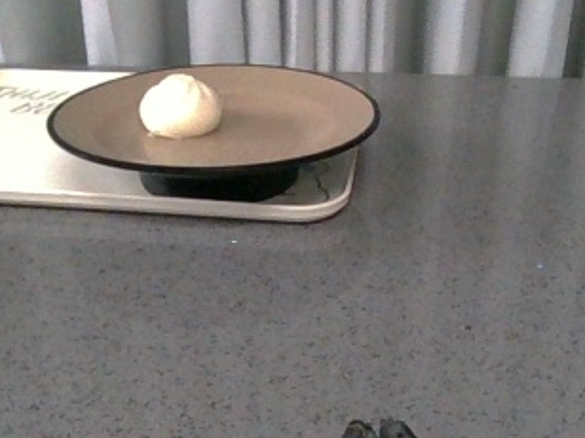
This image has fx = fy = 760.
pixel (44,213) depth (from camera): 499mm
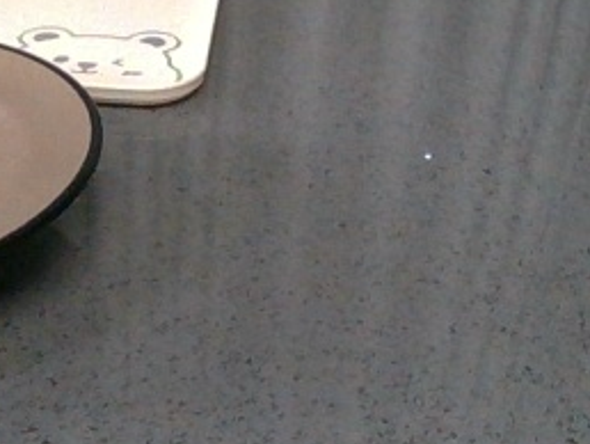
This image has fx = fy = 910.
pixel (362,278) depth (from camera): 373mm
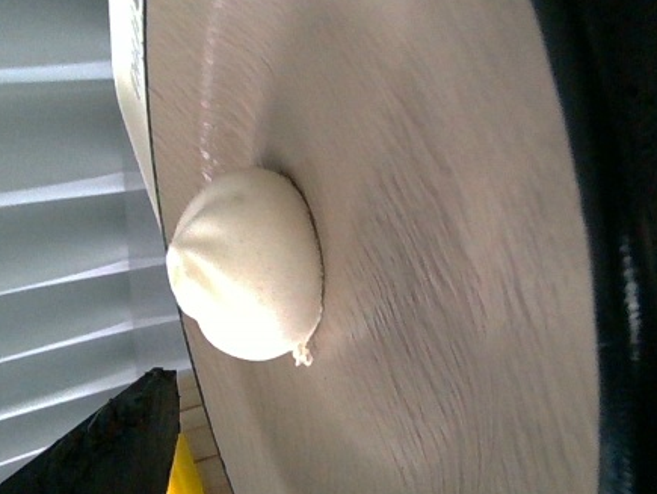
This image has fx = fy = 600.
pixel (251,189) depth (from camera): 167mm
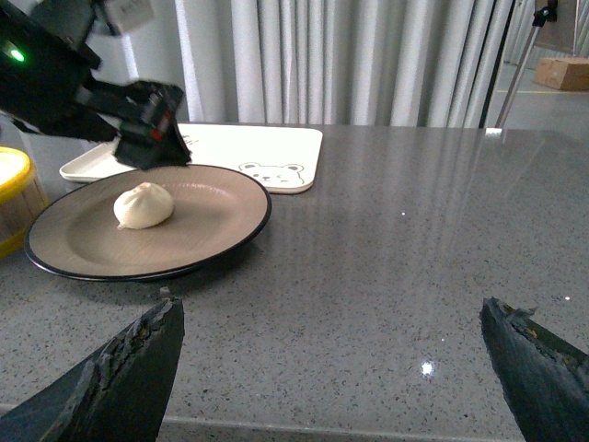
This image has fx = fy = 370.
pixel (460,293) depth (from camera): 322mm
